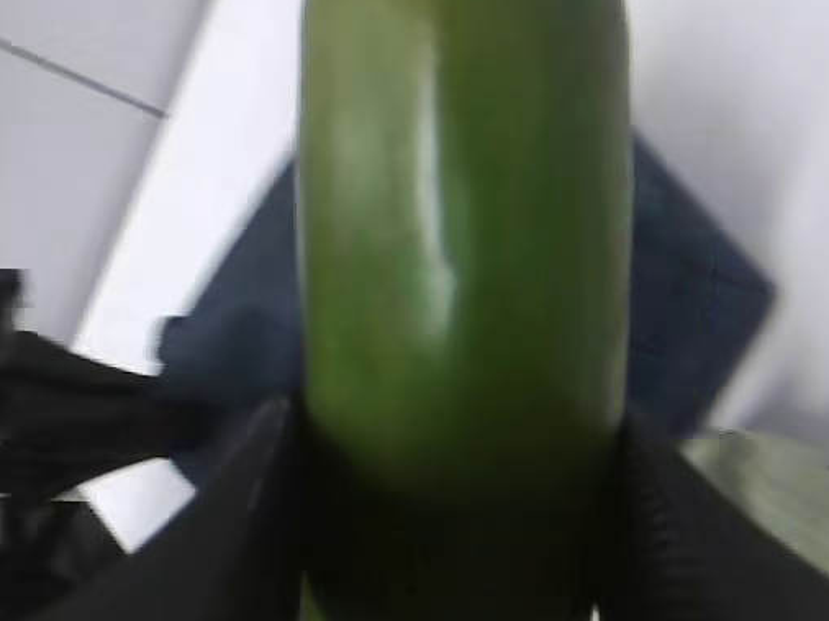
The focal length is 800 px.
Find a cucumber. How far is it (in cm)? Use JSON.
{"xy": [466, 177], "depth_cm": 8.2}
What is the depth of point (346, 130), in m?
0.086
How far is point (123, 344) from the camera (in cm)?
69.1
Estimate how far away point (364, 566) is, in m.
0.097
